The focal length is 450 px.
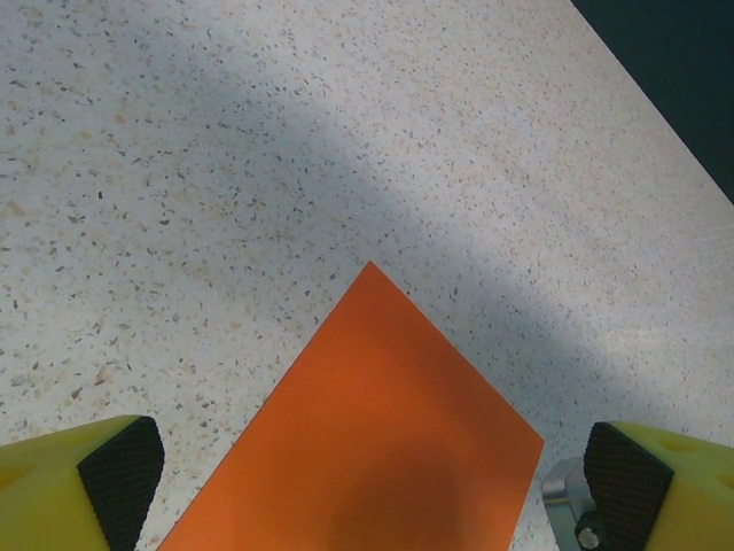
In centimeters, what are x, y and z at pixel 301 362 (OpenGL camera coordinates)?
(-3.5, -4.6, -23.5)

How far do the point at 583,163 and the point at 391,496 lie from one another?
35.9 cm

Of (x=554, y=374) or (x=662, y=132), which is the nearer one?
(x=554, y=374)

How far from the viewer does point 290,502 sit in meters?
0.216

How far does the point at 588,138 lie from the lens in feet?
1.481

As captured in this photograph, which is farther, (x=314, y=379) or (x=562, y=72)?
(x=562, y=72)

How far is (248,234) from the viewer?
0.765 ft

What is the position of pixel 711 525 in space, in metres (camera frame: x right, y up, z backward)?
(0.047, -0.034, -0.060)

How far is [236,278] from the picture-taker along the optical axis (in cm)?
22.5

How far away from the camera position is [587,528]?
0.455ft

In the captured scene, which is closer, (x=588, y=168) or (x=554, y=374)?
(x=554, y=374)

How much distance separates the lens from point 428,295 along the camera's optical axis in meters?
0.292

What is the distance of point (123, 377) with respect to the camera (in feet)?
0.620

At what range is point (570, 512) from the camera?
0.471 ft

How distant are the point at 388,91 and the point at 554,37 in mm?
261

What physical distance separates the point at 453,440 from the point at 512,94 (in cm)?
29.6

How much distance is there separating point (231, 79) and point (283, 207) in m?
0.076

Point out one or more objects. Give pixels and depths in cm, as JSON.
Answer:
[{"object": "paper", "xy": [379, 436], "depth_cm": 25.0}]
